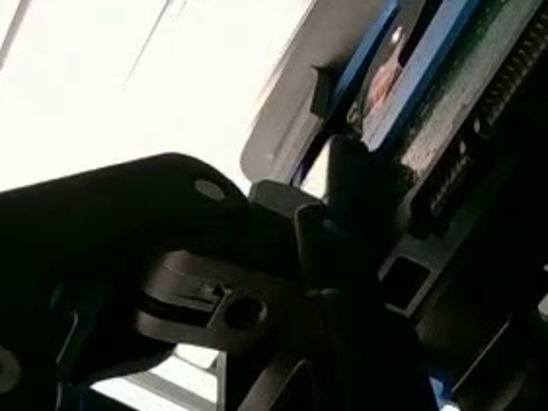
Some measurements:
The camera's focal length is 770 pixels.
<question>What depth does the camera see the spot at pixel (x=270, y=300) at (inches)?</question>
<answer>4.5 inches.</answer>
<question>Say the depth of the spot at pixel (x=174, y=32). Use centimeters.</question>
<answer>25.7 centimeters.</answer>
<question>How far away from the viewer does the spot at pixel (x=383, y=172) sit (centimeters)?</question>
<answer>13.7 centimeters.</answer>
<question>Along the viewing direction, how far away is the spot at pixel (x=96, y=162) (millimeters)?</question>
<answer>282 millimeters.</answer>
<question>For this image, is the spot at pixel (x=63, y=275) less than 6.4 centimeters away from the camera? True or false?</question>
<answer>False.</answer>
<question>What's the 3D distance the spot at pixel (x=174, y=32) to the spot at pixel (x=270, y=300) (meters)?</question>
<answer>0.162 meters.</answer>
